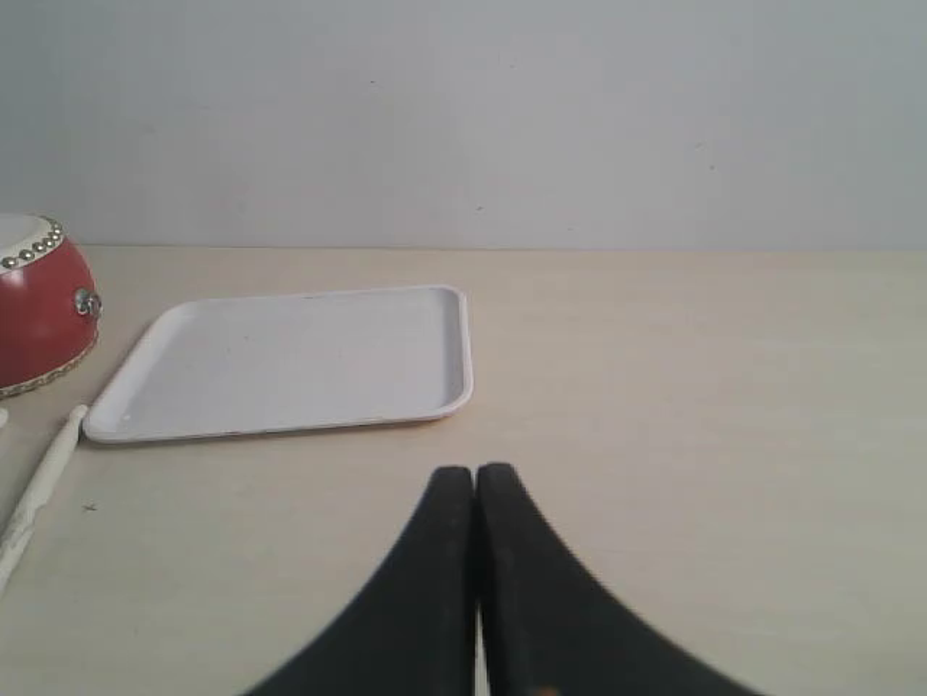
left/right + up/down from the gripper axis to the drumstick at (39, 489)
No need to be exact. left by 26 cm, down by 18 cm
